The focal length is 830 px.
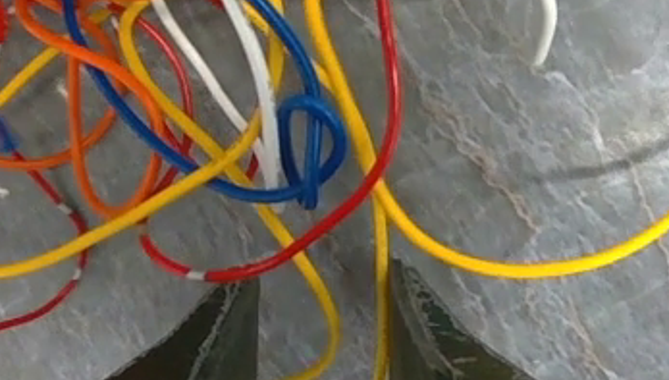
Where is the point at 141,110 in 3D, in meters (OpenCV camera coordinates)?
(-0.035, -0.014, 0.151)

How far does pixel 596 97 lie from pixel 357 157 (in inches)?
1.61

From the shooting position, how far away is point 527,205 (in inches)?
5.65

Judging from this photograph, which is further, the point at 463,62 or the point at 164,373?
the point at 463,62

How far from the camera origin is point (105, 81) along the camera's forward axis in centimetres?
14.5

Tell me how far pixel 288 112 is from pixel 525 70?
40 mm

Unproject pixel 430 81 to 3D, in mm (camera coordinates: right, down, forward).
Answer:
(16, -18, 140)

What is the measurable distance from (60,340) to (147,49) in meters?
0.066

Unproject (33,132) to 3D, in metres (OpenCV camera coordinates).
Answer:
(-0.058, -0.011, 0.159)

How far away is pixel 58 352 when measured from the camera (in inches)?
6.82

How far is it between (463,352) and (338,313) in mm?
56

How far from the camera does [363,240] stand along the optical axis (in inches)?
5.98

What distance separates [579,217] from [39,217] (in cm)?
10.3

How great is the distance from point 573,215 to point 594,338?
0.93 inches

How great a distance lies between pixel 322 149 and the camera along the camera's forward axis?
0.491 ft

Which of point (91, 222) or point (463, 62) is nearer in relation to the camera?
point (463, 62)

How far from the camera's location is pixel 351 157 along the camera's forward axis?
0.147 meters

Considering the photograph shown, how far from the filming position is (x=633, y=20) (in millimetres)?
131

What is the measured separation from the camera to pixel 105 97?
15.3 cm

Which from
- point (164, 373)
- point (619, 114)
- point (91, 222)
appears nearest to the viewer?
point (164, 373)

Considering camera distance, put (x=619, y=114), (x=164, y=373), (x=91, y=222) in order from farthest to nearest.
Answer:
(x=91, y=222) > (x=619, y=114) > (x=164, y=373)

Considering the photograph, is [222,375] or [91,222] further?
[91,222]

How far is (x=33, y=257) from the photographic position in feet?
0.533
